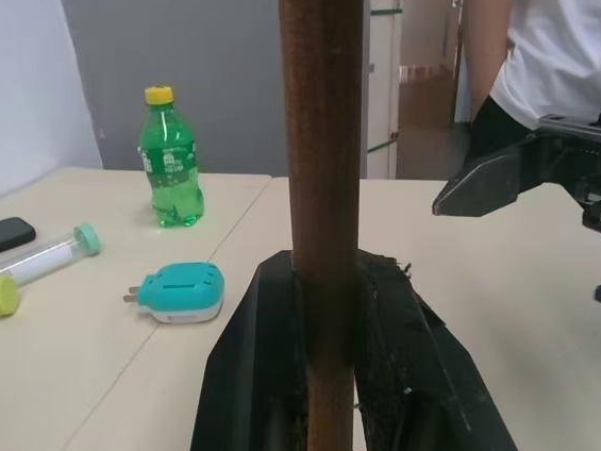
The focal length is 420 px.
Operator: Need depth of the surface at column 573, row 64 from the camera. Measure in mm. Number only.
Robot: 716
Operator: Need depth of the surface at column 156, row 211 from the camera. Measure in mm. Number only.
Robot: 520
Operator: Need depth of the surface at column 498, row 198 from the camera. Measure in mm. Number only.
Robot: 205
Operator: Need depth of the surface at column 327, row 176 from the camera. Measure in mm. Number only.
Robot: 72
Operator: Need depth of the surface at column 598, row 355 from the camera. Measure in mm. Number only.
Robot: 303
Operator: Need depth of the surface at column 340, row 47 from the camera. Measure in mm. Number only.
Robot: 66
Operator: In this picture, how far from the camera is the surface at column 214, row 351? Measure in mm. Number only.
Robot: 67
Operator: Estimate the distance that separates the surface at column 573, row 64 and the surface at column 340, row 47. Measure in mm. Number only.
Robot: 829
